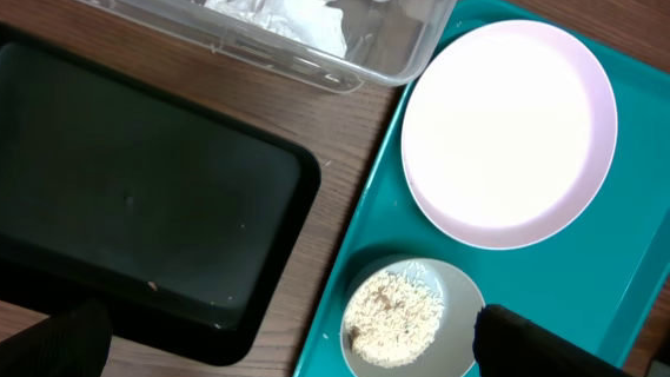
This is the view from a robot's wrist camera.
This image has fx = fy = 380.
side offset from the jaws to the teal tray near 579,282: 274 millimetres to the right
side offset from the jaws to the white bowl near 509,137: 186 millimetres to the right
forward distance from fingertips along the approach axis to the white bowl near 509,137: 243 millimetres
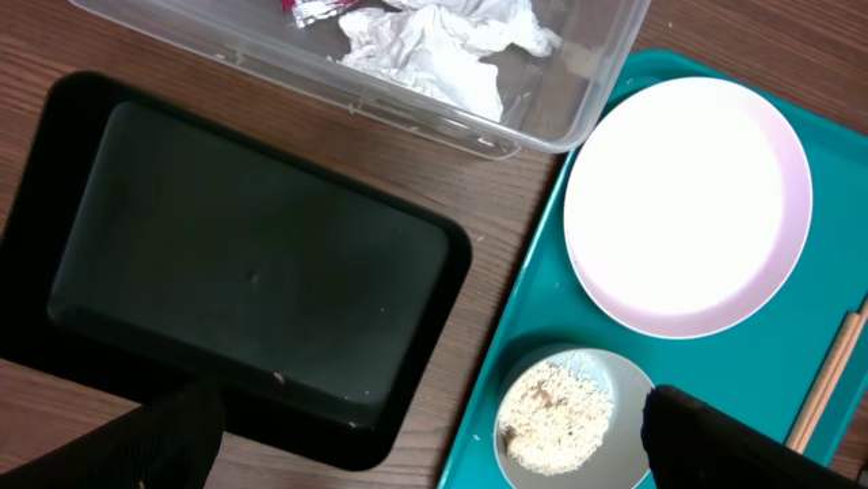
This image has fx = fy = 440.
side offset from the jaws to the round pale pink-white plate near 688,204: 190 millimetres to the right
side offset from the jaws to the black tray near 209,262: 160 millimetres to the left
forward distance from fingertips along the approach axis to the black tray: 203 millimetres
